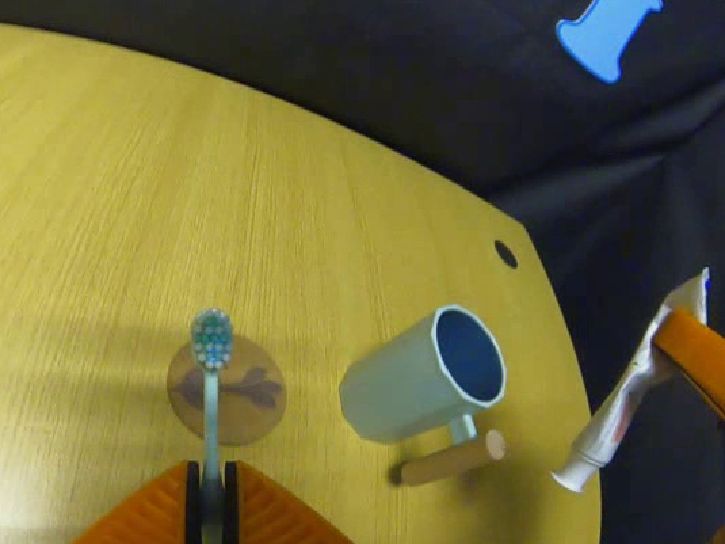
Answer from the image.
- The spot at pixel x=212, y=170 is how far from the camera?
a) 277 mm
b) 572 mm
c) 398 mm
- c)
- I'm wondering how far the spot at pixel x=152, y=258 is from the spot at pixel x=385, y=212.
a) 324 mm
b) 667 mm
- a)
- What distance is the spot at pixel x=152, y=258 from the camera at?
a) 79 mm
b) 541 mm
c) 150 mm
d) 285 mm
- d)
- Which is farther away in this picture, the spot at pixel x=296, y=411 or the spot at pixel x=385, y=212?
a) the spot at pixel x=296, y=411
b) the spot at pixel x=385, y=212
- b)
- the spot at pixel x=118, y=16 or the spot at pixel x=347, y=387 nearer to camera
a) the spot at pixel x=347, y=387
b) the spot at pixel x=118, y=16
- a)
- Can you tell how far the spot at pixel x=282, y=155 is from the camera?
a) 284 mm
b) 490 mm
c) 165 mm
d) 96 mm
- b)
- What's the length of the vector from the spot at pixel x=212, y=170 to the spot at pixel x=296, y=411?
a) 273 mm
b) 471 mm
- a)
